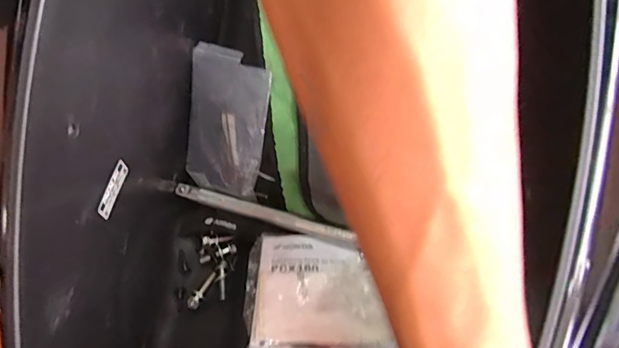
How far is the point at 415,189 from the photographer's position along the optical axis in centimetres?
11.7

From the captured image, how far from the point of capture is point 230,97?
384 millimetres

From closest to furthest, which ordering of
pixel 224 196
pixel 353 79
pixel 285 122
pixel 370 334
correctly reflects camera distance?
pixel 353 79 → pixel 370 334 → pixel 285 122 → pixel 224 196

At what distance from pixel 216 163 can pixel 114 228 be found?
12.2 centimetres

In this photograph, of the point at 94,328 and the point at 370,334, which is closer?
the point at 370,334

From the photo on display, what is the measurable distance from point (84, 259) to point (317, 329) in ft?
0.802

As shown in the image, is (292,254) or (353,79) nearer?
(353,79)

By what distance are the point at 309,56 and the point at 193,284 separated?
1.121 feet

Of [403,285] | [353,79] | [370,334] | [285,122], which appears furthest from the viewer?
[285,122]

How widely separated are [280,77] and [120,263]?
241mm

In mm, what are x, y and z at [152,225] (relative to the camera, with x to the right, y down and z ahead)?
(-159, 52, 422)

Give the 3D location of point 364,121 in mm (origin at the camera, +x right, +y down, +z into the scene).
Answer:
(15, -15, 114)

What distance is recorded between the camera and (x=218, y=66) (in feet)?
1.248

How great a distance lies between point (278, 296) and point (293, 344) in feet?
0.134

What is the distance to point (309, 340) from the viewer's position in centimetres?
31.6

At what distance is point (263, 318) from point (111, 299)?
0.174 metres

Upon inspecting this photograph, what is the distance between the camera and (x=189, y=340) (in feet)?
1.286

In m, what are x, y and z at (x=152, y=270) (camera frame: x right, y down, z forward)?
(-0.156, 0.096, 0.413)

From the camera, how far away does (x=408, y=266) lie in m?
0.132

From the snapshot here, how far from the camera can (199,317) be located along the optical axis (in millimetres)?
397

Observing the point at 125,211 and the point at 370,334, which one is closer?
the point at 370,334

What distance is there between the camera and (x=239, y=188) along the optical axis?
40.8 cm

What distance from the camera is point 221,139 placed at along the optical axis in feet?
1.317
